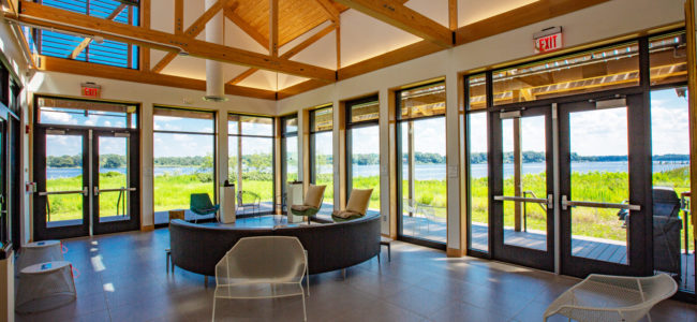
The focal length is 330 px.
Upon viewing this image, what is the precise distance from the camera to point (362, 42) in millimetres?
6684

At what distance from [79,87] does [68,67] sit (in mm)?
399

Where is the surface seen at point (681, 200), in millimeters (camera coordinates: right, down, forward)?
(3393, 399, 3400)

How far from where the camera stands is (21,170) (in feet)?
18.6

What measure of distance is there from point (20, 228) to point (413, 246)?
6553 millimetres

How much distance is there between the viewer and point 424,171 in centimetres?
590

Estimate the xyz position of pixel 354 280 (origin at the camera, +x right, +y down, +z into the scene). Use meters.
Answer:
(0.07, 1.43, 4.00)

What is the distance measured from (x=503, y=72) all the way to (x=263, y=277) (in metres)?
4.14

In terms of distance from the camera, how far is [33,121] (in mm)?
6156

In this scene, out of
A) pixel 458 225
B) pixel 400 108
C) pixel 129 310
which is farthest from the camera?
pixel 400 108

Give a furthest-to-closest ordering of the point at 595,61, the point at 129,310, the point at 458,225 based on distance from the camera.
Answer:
the point at 458,225 > the point at 595,61 > the point at 129,310

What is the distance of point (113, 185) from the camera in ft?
23.0

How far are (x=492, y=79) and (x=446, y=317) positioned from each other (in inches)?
134

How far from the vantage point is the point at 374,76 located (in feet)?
20.9

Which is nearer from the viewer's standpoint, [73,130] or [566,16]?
[566,16]

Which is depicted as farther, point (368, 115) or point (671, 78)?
point (368, 115)

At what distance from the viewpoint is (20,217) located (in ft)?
18.2

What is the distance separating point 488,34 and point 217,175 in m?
6.68

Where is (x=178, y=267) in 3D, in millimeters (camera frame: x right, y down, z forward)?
(-2236, 1404, 4391)

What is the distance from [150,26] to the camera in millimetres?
6914

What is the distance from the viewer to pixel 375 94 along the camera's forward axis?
6582 mm

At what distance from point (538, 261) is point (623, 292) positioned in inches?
77.7

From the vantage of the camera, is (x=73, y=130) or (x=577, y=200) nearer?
(x=577, y=200)
